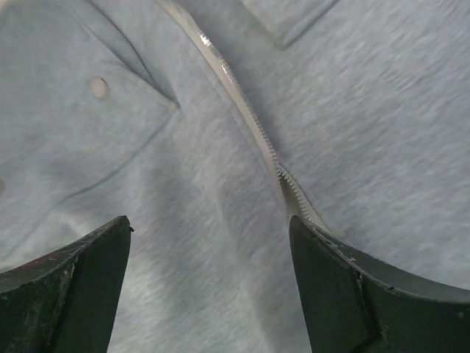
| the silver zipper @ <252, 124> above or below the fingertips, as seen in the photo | above |
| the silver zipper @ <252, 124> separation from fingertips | 6.8 cm |
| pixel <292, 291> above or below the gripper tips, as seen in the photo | below |
